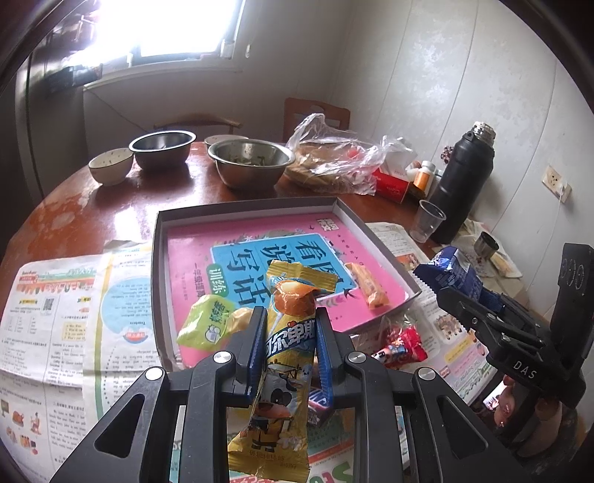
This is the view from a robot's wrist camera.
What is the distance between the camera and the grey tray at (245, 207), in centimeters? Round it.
34 cm.
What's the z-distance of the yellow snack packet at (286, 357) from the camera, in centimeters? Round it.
9 cm.
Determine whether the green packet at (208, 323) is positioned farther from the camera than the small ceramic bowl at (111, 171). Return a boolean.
False
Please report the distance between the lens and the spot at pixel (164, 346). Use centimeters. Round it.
17 cm.
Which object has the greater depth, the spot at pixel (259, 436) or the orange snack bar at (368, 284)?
The orange snack bar at (368, 284).
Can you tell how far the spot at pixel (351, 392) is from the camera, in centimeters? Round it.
6 cm.
